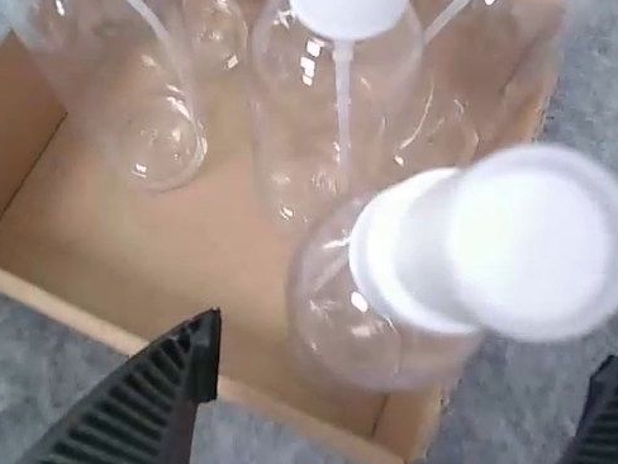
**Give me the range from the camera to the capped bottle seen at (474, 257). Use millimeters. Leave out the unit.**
60

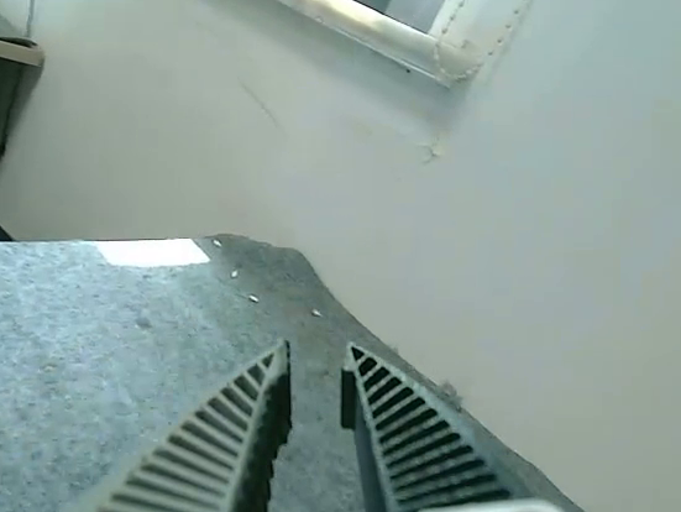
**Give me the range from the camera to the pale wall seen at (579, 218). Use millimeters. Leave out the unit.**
466

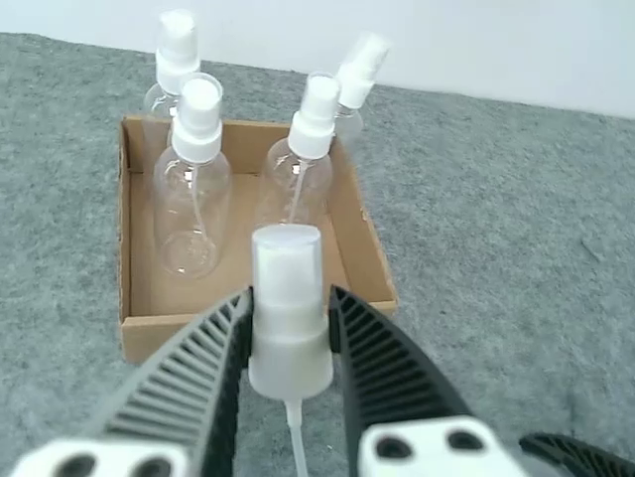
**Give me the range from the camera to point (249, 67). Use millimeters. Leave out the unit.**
472

